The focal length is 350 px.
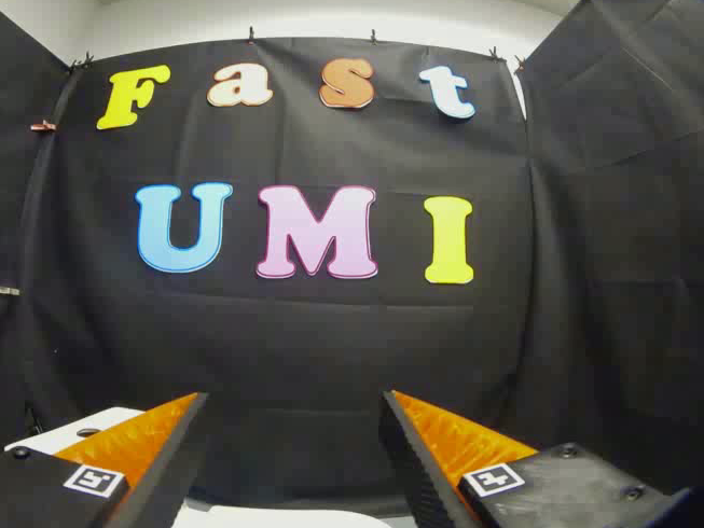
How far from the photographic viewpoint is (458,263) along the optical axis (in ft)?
3.755

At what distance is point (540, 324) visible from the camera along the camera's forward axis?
1.088m

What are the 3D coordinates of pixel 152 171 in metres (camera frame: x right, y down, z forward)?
(-0.714, -0.383, 1.092)

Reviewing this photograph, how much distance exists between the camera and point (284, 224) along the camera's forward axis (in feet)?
3.612

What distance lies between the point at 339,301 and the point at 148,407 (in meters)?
0.771

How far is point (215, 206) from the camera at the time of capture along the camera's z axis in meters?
1.089

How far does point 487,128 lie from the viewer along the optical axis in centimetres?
128.9

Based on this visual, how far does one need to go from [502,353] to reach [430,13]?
1.931 m

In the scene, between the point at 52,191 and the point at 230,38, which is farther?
the point at 230,38

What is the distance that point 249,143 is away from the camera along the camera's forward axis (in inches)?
45.73

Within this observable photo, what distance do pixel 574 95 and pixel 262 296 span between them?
1477 mm

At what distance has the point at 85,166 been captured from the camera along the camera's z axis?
3.470ft

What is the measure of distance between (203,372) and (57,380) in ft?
2.112

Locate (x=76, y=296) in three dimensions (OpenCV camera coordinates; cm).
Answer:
(-96.6, 14.8, 97.0)

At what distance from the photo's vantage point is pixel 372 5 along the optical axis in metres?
1.408

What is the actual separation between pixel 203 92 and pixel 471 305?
54.55 inches

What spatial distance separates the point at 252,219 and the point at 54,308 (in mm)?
860

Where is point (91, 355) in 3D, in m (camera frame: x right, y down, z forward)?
(-0.894, 0.385, 0.952)

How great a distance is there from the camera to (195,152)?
3.701ft

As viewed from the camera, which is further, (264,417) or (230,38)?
(230,38)
